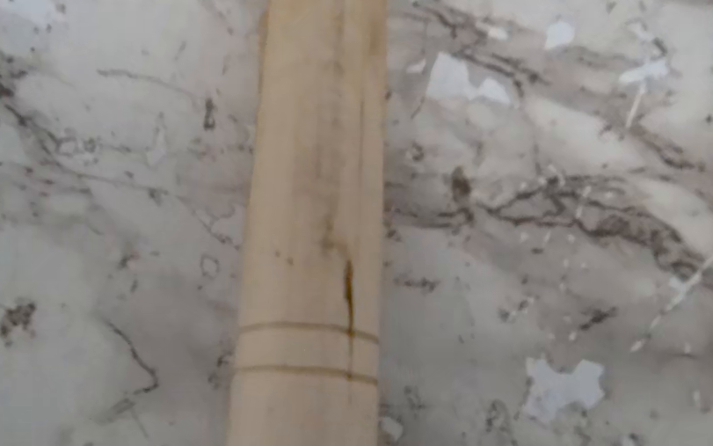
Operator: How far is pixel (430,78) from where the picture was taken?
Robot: roughly 127 millimetres
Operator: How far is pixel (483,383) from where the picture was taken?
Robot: roughly 110 millimetres
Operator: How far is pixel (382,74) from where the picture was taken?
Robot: roughly 109 millimetres
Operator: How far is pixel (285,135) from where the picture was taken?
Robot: roughly 98 millimetres
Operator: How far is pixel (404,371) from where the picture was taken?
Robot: roughly 108 millimetres
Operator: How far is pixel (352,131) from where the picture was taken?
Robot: roughly 99 millimetres
